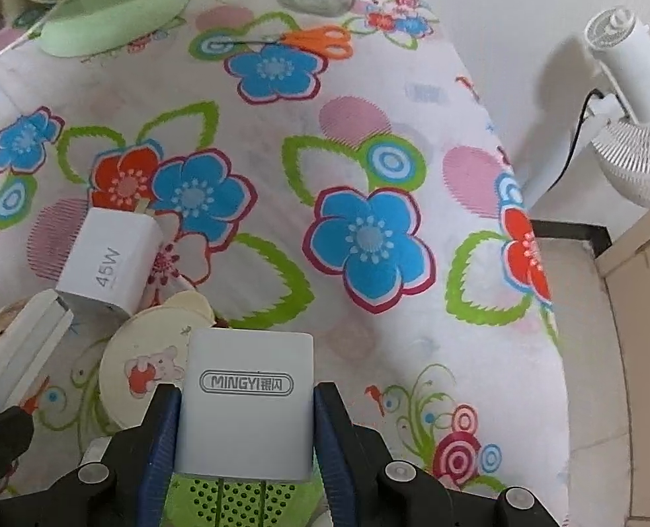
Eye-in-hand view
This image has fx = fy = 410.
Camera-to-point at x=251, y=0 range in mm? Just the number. 366
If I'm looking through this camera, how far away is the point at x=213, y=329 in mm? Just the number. 117
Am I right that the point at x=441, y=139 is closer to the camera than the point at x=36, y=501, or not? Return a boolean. False
